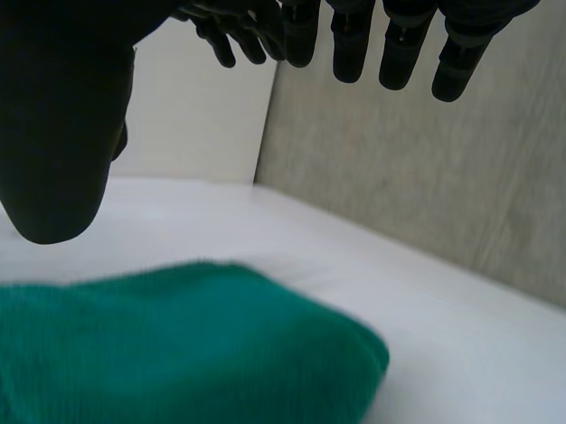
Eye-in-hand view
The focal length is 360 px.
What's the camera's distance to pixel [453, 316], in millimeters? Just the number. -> 404
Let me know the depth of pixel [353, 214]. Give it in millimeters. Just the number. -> 754
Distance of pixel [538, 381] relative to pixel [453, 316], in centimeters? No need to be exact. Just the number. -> 10
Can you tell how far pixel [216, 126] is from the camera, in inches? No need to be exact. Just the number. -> 32
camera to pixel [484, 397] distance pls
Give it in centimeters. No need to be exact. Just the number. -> 27
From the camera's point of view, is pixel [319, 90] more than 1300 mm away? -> No.
